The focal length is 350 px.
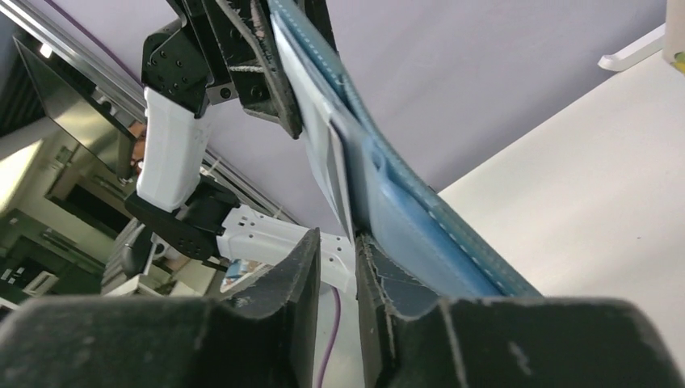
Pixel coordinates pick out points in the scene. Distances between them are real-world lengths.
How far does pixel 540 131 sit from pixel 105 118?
0.71 metres

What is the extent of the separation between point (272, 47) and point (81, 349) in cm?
14.0

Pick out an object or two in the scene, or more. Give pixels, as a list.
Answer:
- striped card (323, 162)

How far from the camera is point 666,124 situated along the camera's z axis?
435 mm

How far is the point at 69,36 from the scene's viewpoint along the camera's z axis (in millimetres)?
624

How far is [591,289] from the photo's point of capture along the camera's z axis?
1.229ft

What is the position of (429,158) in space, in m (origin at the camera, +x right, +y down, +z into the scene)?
(0.181, -0.074, 0.713)

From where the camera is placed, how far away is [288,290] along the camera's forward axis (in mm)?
82

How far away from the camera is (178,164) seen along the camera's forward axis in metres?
0.38

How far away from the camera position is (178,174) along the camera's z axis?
386mm

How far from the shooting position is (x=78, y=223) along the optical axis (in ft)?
14.82

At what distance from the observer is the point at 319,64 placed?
13.5cm

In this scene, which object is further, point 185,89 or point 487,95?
point 487,95

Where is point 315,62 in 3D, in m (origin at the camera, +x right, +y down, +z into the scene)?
(-0.010, -0.052, 0.136)

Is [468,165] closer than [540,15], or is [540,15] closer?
[540,15]

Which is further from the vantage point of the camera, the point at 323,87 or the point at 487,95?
the point at 487,95

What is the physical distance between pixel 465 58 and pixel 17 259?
5511 mm

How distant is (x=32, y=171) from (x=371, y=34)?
5175 millimetres
